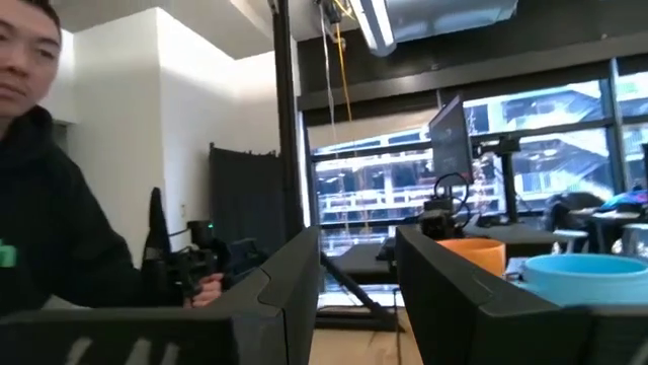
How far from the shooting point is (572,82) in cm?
352.3

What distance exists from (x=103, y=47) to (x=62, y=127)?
926mm

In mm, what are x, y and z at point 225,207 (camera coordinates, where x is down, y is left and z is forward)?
(250, 1107, 3465)

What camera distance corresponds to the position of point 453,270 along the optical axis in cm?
7.3

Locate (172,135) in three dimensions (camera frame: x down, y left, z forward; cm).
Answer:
(-47.1, 154.2, 320.2)

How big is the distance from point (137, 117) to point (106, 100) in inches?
16.30

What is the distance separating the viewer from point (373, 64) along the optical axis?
155.71 inches

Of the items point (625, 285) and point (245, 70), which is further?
point (245, 70)

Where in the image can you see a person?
(61,204)

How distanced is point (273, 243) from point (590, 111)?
12.024ft

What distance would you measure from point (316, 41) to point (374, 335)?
13.476 ft

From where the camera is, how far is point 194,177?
3.374 meters

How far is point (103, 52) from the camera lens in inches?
130.14

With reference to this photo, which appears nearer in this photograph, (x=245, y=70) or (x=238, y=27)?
(x=238, y=27)

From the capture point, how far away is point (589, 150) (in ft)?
11.358

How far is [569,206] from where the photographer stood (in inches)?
118.88

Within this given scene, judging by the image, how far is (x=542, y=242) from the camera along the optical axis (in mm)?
1038

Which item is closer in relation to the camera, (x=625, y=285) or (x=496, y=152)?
(x=625, y=285)
